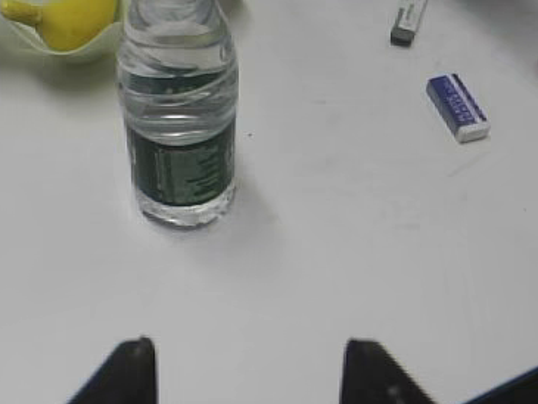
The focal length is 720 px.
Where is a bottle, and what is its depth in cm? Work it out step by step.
Position in the image: (180, 105)
Edges: (118, 76), (238, 69)
Span in the image = √((238 - 118)² + (76 - 69)²) = 120 px
Actual span ≈ 5.4 cm
Depth = focal length × actual span / span in the image = 720 × 5.4 / 120 = 32.4 cm
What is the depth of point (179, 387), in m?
0.355
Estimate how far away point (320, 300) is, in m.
0.386
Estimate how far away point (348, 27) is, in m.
0.512
